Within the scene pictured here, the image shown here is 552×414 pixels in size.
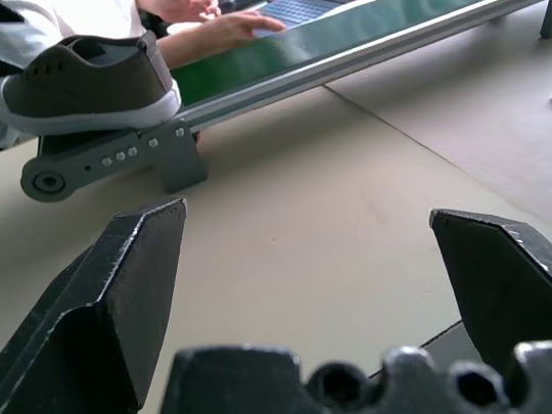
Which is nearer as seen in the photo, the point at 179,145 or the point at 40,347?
the point at 40,347

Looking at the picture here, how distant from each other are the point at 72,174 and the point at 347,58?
0.764 feet

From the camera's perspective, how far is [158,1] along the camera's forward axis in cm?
80.5

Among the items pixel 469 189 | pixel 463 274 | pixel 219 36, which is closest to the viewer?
pixel 463 274

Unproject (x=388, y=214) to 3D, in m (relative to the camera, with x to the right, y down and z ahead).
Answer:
(0.080, 0.005, 0.284)

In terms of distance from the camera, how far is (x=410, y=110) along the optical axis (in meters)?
0.370

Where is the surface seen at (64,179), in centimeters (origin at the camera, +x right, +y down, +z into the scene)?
(-15.6, -2.1, 29.8)

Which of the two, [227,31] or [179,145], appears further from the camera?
[227,31]

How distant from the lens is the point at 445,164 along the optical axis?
0.312m

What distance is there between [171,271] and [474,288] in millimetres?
64

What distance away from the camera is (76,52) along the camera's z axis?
284mm

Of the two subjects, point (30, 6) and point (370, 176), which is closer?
point (370, 176)

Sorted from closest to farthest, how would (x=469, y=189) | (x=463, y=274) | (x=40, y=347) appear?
(x=40, y=347)
(x=463, y=274)
(x=469, y=189)

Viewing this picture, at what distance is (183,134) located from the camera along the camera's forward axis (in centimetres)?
31.2

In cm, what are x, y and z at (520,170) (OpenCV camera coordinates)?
(18.0, -2.7, 29.2)

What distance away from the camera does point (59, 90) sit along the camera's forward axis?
0.939ft

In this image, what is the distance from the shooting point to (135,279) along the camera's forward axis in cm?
6.8

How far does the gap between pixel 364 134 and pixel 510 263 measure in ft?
0.982

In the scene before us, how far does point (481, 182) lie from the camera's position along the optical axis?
290mm

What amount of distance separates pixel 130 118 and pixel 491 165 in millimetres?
273

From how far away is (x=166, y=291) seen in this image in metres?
0.084

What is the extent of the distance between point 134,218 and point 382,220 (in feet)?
0.749

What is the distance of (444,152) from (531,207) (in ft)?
0.258
